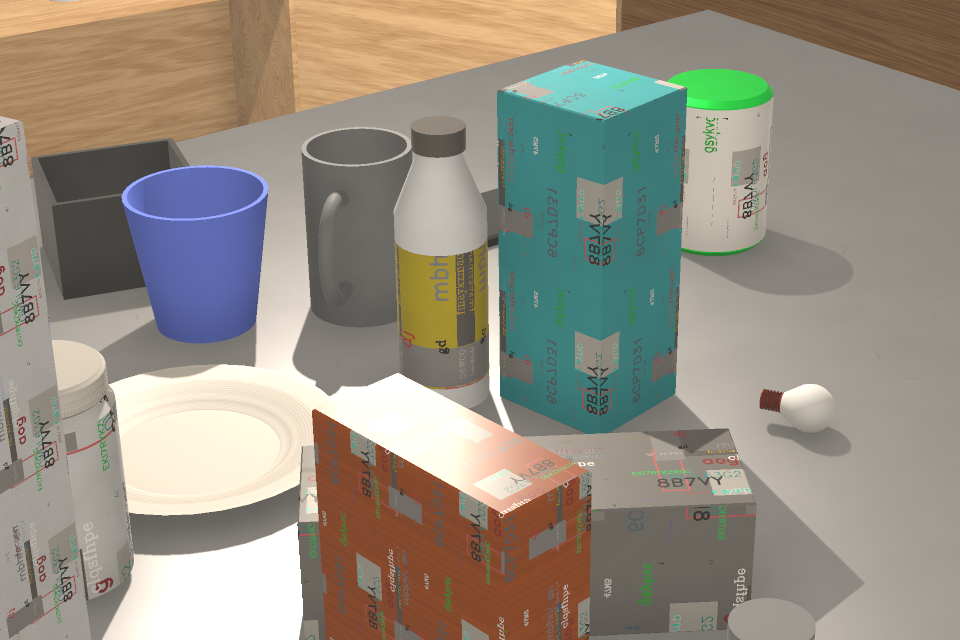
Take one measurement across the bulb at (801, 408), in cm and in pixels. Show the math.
Real size ≈ 4.2 cm
Opposite edges: (760, 408), (834, 408)
Apparent size = 834 − 760 = 74 px
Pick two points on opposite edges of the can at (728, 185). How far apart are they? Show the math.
Real size ≈ 12.4 cm
Opposite edges: (719, 69), (734, 253)
Apparent size = √((734 − 719)² + (253 − 69)²) = 185 px
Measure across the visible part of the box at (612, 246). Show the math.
Real size ≈ 10.0 cm
Opposite edges: (499, 246), (680, 246)
Apparent size = 680 − 499 = 181 px
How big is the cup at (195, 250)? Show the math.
Real size ≈ 11.5 cm
Opposite edges: (195, 166), (195, 342)
Apparent size = 342 − 166 = 176 px
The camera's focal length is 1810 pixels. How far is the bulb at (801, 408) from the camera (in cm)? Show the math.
Distance from the camera = focal length × real size ÷ apparent size = 1810 × 4.2 ÷ 74 = 102.7 cm
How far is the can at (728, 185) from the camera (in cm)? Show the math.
Distance from the camera = focal length × real size ÷ apparent size = 1810 × 12.4 ÷ 185 = 121.3 cm
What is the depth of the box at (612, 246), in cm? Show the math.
Distance from the camera = focal length × real size ÷ apparent size = 1810 × 10.0 ÷ 181 = 100.0 cm
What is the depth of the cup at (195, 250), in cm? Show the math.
Distance from the camera = focal length × real size ÷ apparent size = 1810 × 11.5 ÷ 176 = 118.3 cm
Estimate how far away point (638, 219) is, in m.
0.97
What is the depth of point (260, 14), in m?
2.06
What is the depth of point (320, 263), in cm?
107.6
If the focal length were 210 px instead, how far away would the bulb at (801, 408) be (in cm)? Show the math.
Distance from the camera = focal length × real size ÷ apparent size = 210 × 4.2 ÷ 74 = 11.9 cm
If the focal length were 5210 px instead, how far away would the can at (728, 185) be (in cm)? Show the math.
Distance from the camera = focal length × real size ÷ apparent size = 5210 × 12.4 ÷ 185 = 349.2 cm
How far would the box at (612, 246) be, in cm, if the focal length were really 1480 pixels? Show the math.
Distance from the camera = focal length × real size ÷ apparent size = 1480 × 10.0 ÷ 181 = 81.8 cm
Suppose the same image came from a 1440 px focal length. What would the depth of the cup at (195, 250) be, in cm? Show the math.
Distance from the camera = focal length × real size ÷ apparent size = 1440 × 11.5 ÷ 176 = 94.1 cm
